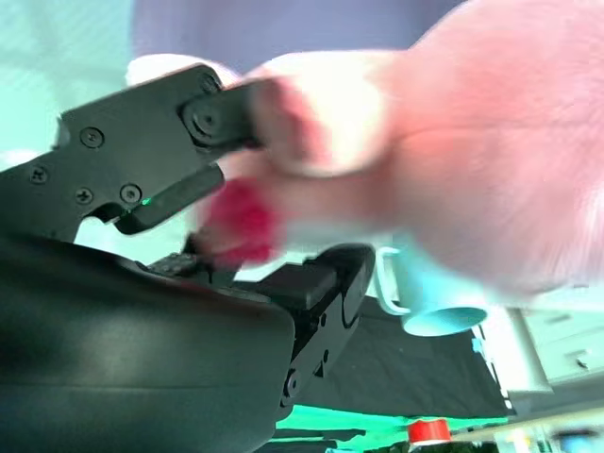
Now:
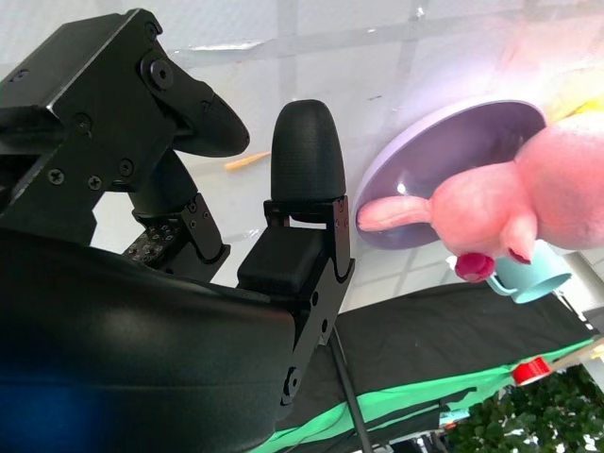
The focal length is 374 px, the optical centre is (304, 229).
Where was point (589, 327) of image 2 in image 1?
[508, 405]
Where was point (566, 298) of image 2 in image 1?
[495, 367]
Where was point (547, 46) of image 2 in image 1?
out of view
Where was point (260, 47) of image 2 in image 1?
out of view
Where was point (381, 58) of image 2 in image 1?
out of view
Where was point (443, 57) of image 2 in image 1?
out of view
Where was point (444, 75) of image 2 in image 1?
out of view
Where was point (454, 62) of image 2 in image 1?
out of view
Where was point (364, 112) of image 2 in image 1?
out of view
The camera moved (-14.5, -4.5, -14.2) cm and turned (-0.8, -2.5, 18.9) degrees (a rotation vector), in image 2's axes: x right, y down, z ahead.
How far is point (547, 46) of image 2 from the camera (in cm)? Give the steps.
Same point in image 1: out of view, so can't triangulate
Depth ~ 29.7 cm
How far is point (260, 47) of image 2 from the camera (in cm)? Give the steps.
Same point in image 1: out of view, so can't triangulate
Depth ~ 22.0 cm
